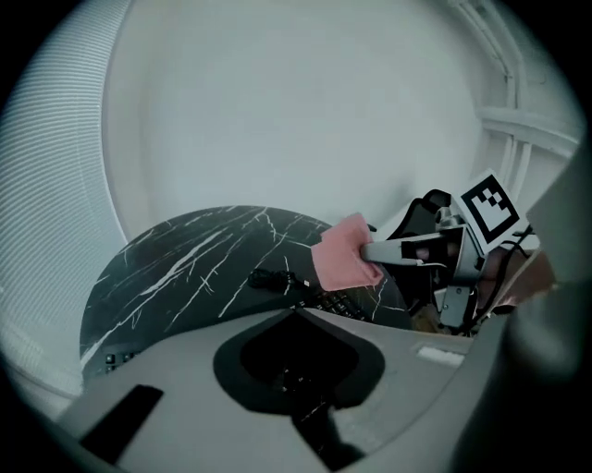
Q: What's the depth of the keyboard at (336,302) in this frame? A rough figure will do.
A: 10 in
Q: Along the viewing direction, how far away is the point at (379,143)? A rough figure will do.
A: 28 in
Q: Quick one: depth of the point at (317,151)? A rough figure will do.
A: 29 in
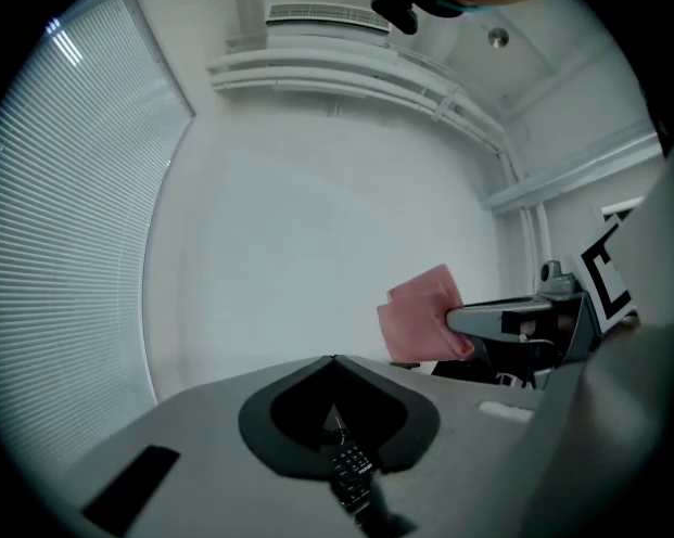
Q: What's the depth of the point at (423,364) in this frame? A rough figure will do.
A: 43 in
Q: Along the viewing direction, how far away is the point at (445,152)? A rough figure will do.
A: 53 in
Q: Quick one: depth of the point at (457,148)? A rough figure will do.
A: 55 in
